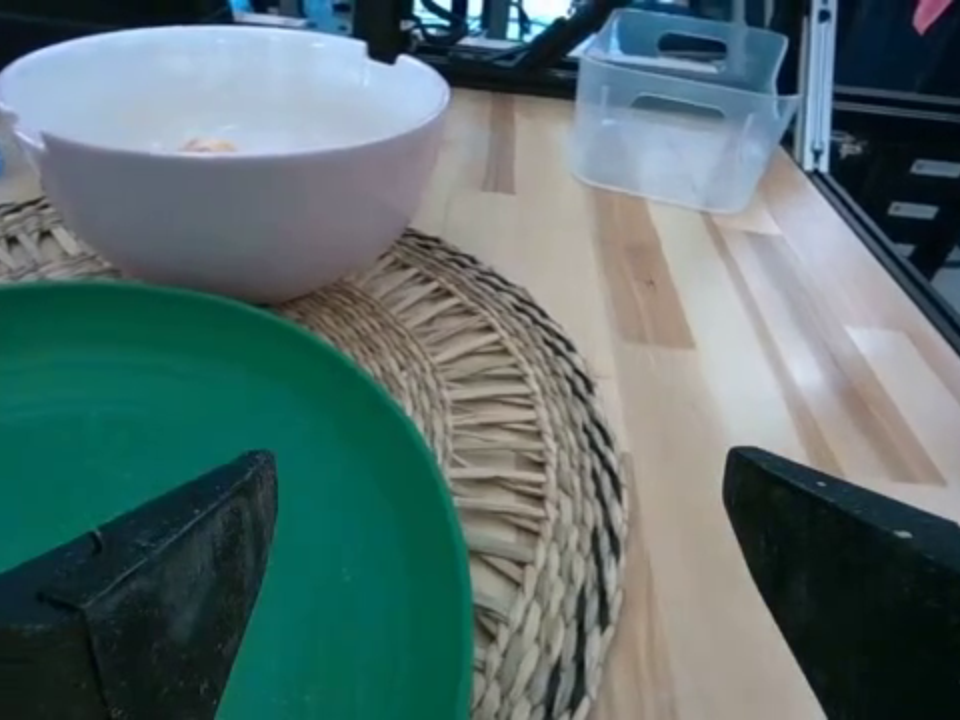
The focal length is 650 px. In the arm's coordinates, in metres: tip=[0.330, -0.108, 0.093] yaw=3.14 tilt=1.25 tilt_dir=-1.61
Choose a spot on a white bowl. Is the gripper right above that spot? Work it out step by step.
White bowl: at (249, 223)
Going straight down, the gripper lands at: (458, 667)
Offset right in the image ≈ -0.078 m
Offset up in the image ≈ 0.141 m
Image right, in the arm's axes = (cos(yaw), sin(yaw)) = (cos(3.14), sin(3.14)) = (-1.000, 0.002)
Image up, in the arm's axes = (-sin(yaw), cos(yaw)) = (-0.002, -1.000)
Move = offset right × image right + offset up × image up = -0.078 × (-1.000, 0.002) + 0.141 × (-0.002, -1.000) = (0.078, -0.141) m
Goal = tip + move = (0.330, -0.108) + (0.078, -0.141) = (0.408, -0.249) m
Length of the move = √(0.078² + (-0.141)²) = 0.161 m
Lined up (within 0.02 m)? 0.161 ≥ 0.02, so no
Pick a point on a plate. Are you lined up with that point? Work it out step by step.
Plate: at (13, 407)
Going straight down, the gripper lands at: (458, 667)
Offset right in the image ≈ -0.157 m
Offset up in the image ≈ 0.097 m
Image right, in the arm's axes = (cos(yaw), sin(yaw)) = (cos(3.14), sin(3.14)) = (-1.000, 0.002)
Image up, in the arm's axes = (-sin(yaw), cos(yaw)) = (-0.002, -1.000)
Move = offset right × image right + offset up × image up = -0.157 × (-1.000, 0.002) + 0.097 × (-0.002, -1.000) = (0.157, -0.097) m
Goal = tip + move = (0.330, -0.108) + (0.157, -0.097) = (0.487, -0.205) m
Length of the move = √(0.157² + (-0.097)²) = 0.185 m
Lined up (within 0.02 m)? 0.185 ≥ 0.02, so no
